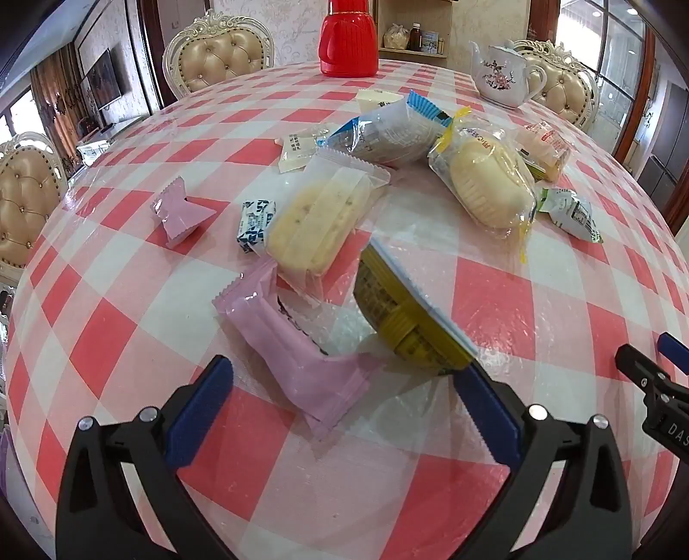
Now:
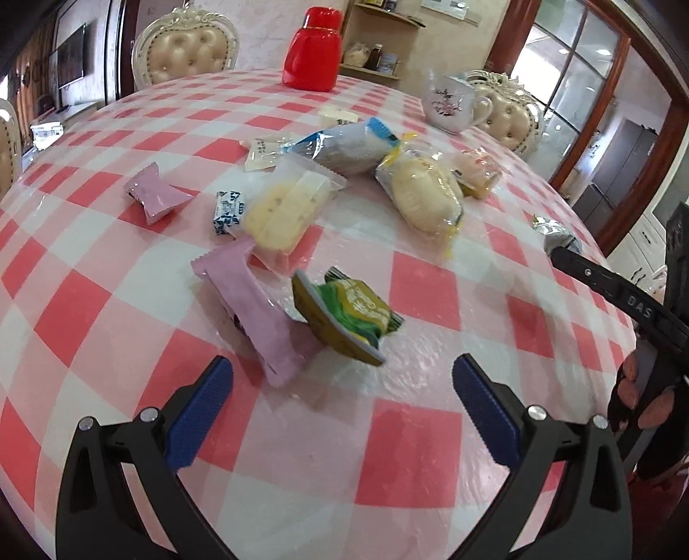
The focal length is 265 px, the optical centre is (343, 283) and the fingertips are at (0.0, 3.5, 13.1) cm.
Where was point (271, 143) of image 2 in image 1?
[306, 138]
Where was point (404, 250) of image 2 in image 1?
[469, 255]
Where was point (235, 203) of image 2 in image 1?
[263, 215]
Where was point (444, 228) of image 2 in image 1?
[517, 224]
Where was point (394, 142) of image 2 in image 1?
[446, 121]
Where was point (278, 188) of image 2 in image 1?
[305, 193]
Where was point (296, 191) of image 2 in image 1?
[327, 194]
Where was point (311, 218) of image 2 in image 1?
[348, 224]
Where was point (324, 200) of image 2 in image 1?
[364, 200]
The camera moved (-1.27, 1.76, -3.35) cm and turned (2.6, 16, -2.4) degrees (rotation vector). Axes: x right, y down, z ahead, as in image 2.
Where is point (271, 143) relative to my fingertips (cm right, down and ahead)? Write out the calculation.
Match in image 1: (306, 138)
Lens distortion: too large to triangulate
Depth by eye ≈ 22.8 cm
Right of the camera ≈ -7.0 cm
Down from the camera ≈ -13.7 cm
Offset = (right, down, depth) - fingertips = (-7.0, -13.7, 22.8) - (0.0, 3.5, 13.1) = (-7.0, -17.2, 9.7) cm
Between the fingers? no
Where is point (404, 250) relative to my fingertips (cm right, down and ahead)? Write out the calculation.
Match in image 1: (469, 255)
Lens distortion: small
Corrected for the turn = (469, 255) rotated by (-2.6, -16, 2.4) degrees = (387, 272)
Parallax in y = 272 - 250 = 22 px
Pixels from centre = 272 - 283 = -11 px
Depth = (focal length · move down - pixels from centre · move ahead) / parallax = (265 · 1.76 - (-11) · (-3.35)) / 22 = (466.4 - 36.85) / 22 = 429.55 / 22 = 19.5 cm
Right of the camera = (x - centre x) · depth / focal length = (404 - 343) · 19.5 / 265 = 4.5 cm
Down from the camera = (y - centre y) · depth / focal length = (250 - 283) · 19.5 / 265 = -2.4 cm
Offset = (right, down, depth) - fingertips = (4.5, -2.4, 19.5) - (0.0, 3.5, 13.1) = (4.5, -5.9, 6.4) cm
Between the fingers? no
